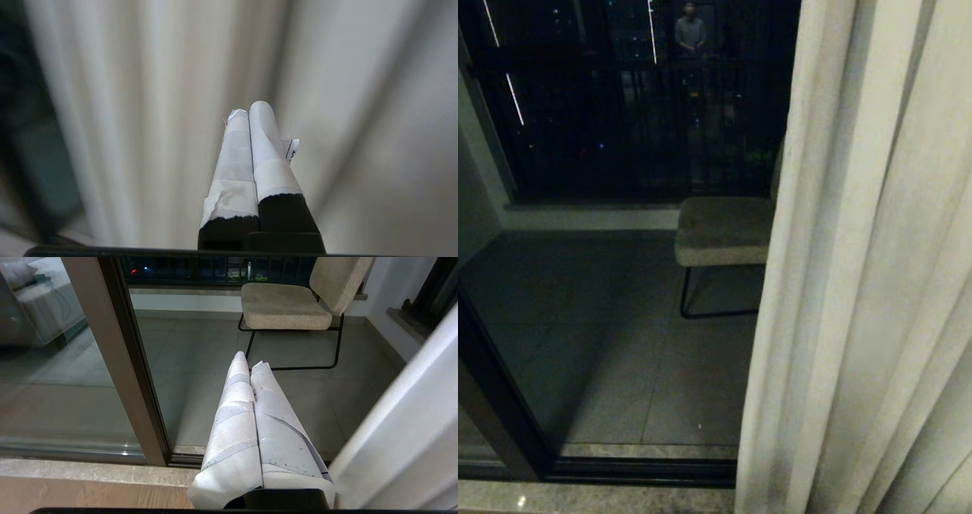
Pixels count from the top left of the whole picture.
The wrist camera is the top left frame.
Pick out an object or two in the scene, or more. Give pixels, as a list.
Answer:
- curtains (151, 118)

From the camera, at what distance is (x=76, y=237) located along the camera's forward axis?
49.71 inches
